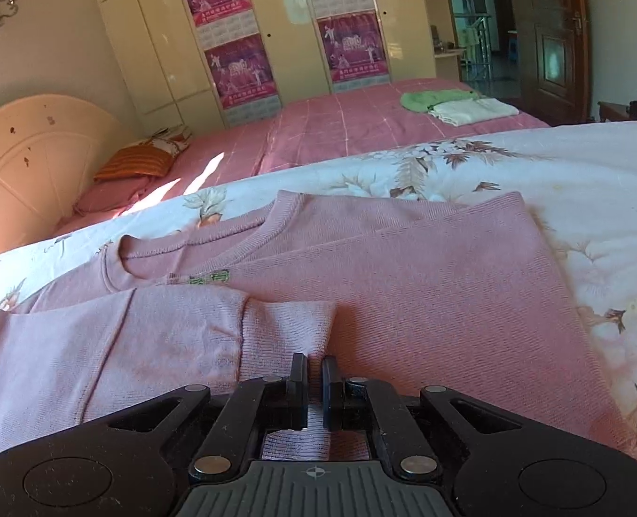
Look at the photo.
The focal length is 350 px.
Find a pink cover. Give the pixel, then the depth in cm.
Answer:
(340, 132), 118 cm
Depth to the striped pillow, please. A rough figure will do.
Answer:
Its depth is about 148 cm.
